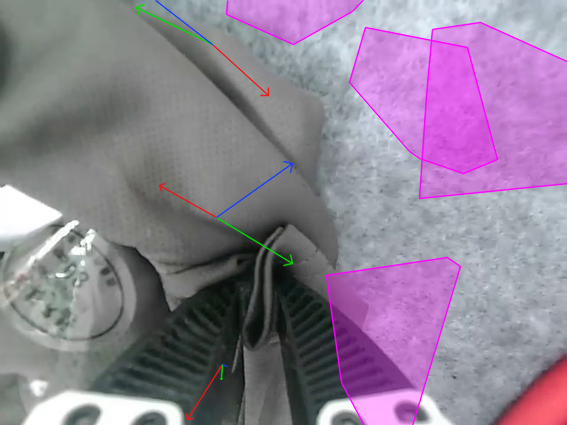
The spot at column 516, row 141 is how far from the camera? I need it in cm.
12.3
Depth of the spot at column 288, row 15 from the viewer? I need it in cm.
10.9
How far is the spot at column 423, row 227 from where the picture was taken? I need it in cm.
13.3
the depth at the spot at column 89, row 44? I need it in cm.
9.5
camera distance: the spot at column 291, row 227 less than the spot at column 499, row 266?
yep
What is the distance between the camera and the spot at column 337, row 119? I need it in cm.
11.9
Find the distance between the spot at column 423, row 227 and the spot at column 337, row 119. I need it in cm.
4.7
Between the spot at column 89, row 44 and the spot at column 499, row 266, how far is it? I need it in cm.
14.0
